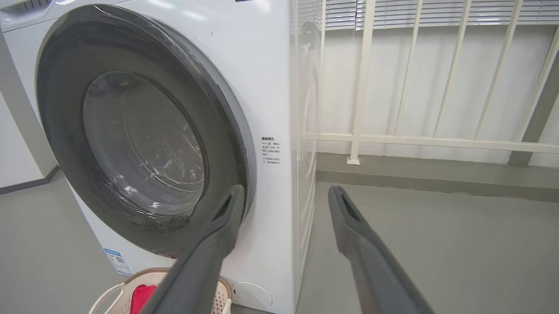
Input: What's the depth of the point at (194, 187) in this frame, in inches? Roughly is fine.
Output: The camera is 19 inches from the point at (194, 187).
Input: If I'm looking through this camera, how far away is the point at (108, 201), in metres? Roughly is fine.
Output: Its depth is about 0.49 metres.
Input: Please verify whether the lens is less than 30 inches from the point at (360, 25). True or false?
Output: False.
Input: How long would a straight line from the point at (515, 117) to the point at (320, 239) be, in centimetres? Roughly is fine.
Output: Somewhere around 118 centimetres.
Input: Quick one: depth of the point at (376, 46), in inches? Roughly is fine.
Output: Depth: 41 inches.
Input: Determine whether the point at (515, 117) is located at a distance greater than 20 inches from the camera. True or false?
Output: True.
